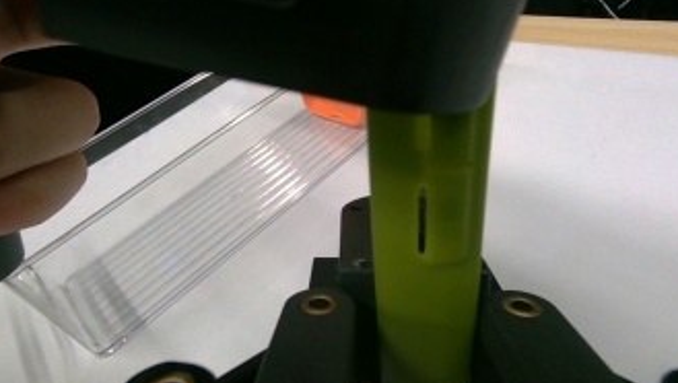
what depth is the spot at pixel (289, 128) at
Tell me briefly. Seen from the camera, the spot at pixel (289, 128) lies at a depth of 39 cm.
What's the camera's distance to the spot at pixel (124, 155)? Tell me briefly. The depth of the spot at pixel (124, 155) is 46 cm.
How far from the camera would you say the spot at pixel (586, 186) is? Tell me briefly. The z-distance from the camera to the spot at pixel (586, 186) is 24 cm.
